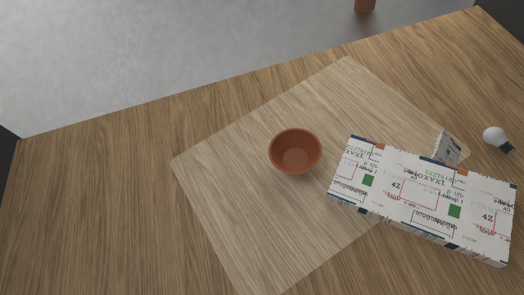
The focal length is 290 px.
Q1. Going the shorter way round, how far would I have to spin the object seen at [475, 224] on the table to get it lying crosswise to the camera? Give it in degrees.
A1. 27

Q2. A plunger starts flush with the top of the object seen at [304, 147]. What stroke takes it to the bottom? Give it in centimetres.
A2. 3.1

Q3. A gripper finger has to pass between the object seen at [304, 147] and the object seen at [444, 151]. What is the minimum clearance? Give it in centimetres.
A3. 17.8

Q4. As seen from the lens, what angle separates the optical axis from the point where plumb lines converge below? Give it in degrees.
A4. 32

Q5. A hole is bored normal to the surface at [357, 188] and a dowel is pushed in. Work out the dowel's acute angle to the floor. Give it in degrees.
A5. 90

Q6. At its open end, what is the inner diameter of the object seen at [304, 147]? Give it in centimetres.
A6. 8.4

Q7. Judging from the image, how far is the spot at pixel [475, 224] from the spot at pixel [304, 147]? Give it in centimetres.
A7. 27.7

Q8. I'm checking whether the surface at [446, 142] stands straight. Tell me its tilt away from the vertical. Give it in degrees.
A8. 50

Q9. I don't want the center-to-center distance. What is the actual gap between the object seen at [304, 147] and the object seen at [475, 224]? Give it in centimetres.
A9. 3.3

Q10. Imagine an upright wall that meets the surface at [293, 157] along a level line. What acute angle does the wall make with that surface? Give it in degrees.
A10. 90

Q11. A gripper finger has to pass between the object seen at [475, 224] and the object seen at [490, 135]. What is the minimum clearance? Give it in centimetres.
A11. 5.6

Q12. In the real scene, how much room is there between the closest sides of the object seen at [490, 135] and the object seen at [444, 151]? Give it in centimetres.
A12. 3.4

